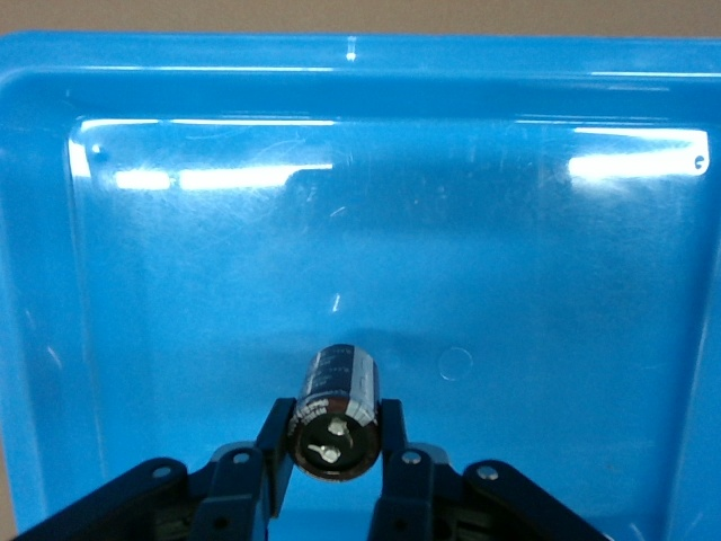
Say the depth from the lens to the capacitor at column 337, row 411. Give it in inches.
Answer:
5.0 in
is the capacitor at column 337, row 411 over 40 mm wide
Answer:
no
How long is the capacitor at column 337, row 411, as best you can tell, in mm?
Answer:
48 mm
